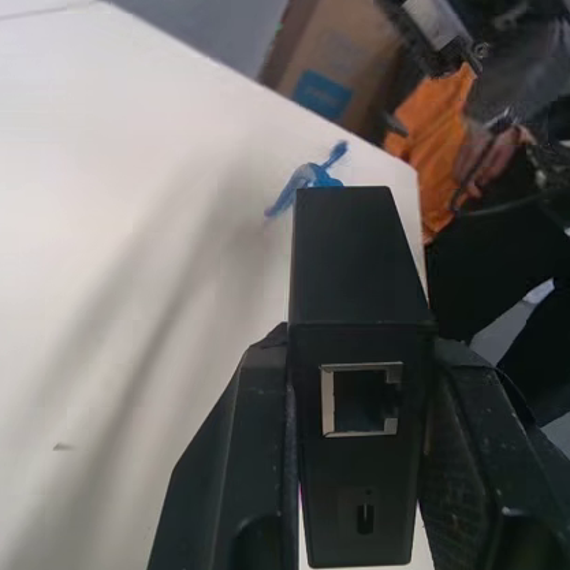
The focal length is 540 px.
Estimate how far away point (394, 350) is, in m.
0.08
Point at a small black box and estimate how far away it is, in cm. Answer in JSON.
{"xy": [360, 319], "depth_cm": 7.7}
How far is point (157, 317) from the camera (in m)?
0.28
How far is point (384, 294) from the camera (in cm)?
8.2
